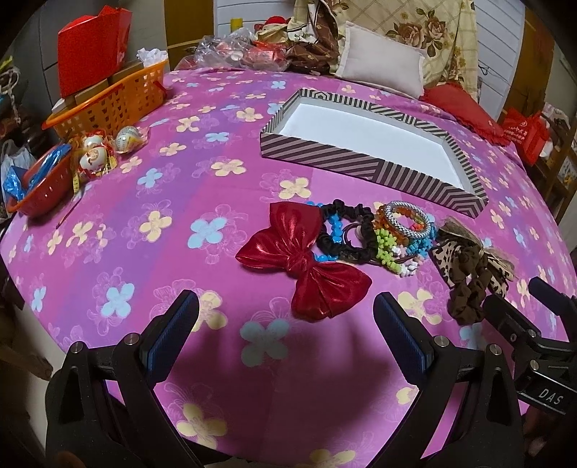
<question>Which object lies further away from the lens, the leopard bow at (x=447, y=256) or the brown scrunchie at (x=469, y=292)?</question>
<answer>The leopard bow</answer>
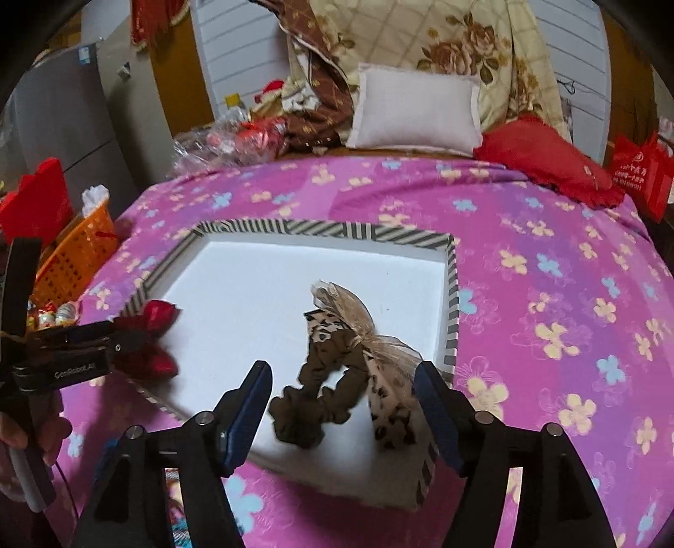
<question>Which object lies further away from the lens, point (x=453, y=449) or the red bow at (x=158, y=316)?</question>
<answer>The red bow at (x=158, y=316)</answer>
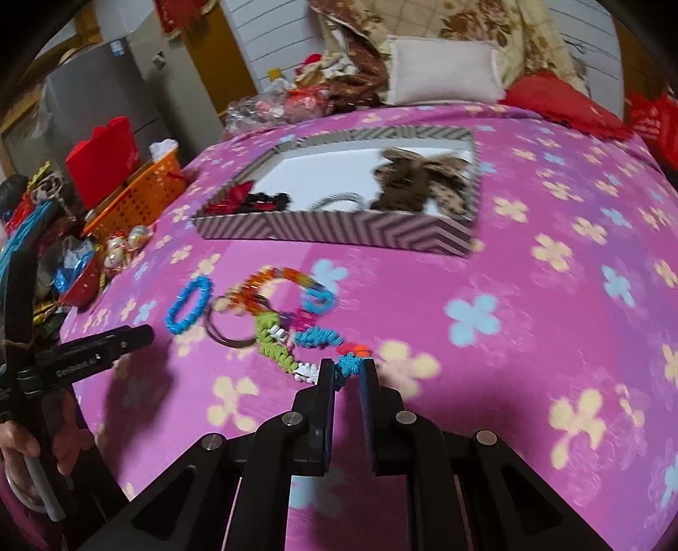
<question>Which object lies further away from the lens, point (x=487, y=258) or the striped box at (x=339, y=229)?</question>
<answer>The striped box at (x=339, y=229)</answer>
